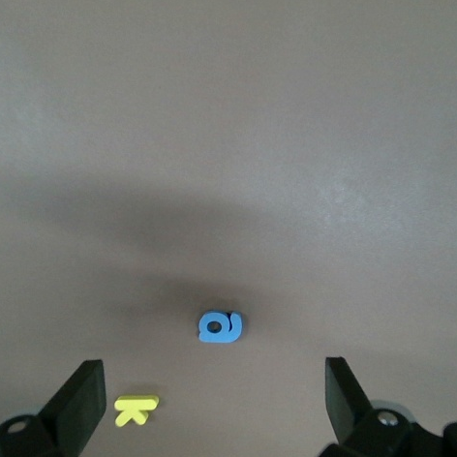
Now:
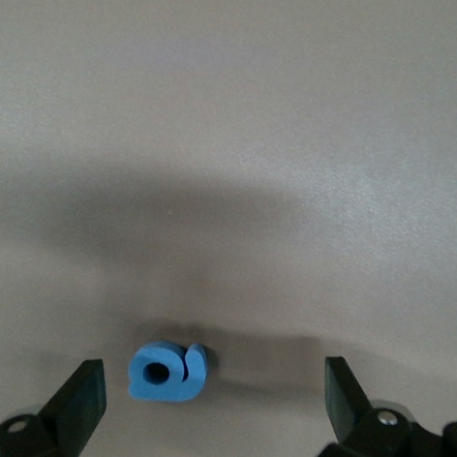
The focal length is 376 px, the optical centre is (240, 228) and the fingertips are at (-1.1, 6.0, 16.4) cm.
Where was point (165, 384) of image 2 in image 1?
[219, 333]
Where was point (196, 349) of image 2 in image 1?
[236, 313]
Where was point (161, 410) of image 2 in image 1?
[217, 346]
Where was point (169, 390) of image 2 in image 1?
[221, 336]
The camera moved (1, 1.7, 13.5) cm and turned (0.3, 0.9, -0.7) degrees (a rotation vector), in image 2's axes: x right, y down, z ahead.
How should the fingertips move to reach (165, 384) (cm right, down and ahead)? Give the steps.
Same point in image 1: (219, 333)
Lens distortion: small
Corrected for the turn = (219, 333) rotated by (-0.3, -0.9, 0.7) degrees = (212, 335)
Disparity in y = 335 - 384 = -49 px
Pixels from centre = 335 - 228 = 107 px
Depth = (focal length · move down - pixels from centre · move ahead) / disparity = (376 · 1.7 - 107 · 13.5) / (-49) = (639.2 - 1444.5) / (-49) = -805.3 / (-49) = 16.4 cm
Right of the camera = (x - centre x) · depth / focal length = (165 - 240) · 16.4 / 376 = -3.3 cm
Down from the camera = (y - centre y) · depth / focal length = (384 - 228) · 16.4 / 376 = 6.8 cm
From the fingertips = (right, down, depth) - fingertips = (-3.3, 6.8, 16.4) - (-1.1, 6.0, 16.4) = (-2.2, 0.8, 0.0) cm
Is that point where the fingertips would close? maybe
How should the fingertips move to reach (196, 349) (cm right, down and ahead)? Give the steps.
Same point in image 1: (236, 313)
Lens distortion: small
Corrected for the turn = (236, 313) rotated by (-0.3, -0.9, 0.7) degrees = (229, 315)
Disparity in y = 315 - 349 = -34 px
Pixels from centre = 315 - 228 = 87 px
Depth = (focal length · move down - pixels from centre · move ahead) / disparity = (376 · 1.7 - 87 · 13.5) / (-34) = (639.2 - 1174.5) / (-34) = -535.3 / (-34) = 15.7 cm
Right of the camera = (x - centre x) · depth / focal length = (196 - 240) · 15.7 / 376 = -1.8 cm
Down from the camera = (y - centre y) · depth / focal length = (349 - 228) · 15.7 / 376 = 5.1 cm
From the fingertips = (right, down, depth) - fingertips = (-1.8, 5.1, 15.7) - (-1.1, 6.0, 16.4) = (-0.7, -0.9, -0.7) cm
Is that point where the fingertips would close? maybe
